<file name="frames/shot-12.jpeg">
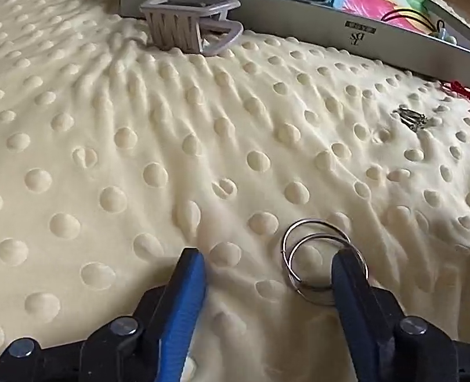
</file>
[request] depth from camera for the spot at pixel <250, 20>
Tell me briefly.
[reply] Around 9.2 in.
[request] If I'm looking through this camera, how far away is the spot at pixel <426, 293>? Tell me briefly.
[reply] Somewhere near 4.5 in.
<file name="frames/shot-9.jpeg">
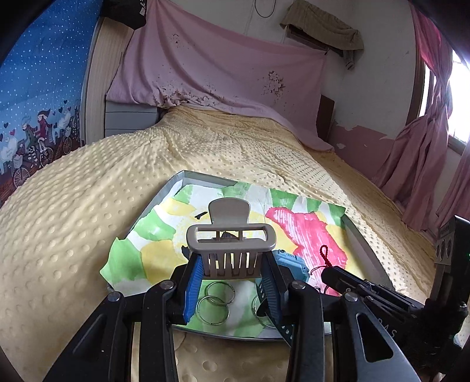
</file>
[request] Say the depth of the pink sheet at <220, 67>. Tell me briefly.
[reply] Its depth is about 45.1 in.
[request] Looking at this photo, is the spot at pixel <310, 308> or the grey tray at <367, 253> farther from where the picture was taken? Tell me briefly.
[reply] Farther: the grey tray at <367, 253>
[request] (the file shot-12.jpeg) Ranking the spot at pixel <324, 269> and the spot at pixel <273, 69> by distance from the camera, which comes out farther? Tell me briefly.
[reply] The farther one is the spot at pixel <273, 69>.
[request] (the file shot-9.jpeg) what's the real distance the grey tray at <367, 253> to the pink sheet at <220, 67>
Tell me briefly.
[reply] That's roughly 59.9 in.
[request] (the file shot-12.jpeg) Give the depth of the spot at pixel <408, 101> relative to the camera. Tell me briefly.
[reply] It's 8.3 in away.
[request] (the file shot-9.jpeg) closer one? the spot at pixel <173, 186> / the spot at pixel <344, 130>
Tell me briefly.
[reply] The spot at pixel <173, 186> is nearer the lens.
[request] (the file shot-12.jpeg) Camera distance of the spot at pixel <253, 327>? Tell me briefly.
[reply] It's about 4.1 in away.
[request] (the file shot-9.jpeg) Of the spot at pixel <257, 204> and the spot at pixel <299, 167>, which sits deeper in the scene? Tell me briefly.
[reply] I'd go with the spot at pixel <299, 167>.
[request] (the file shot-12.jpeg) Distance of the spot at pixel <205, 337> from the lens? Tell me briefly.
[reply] It's about 3.9 in away.
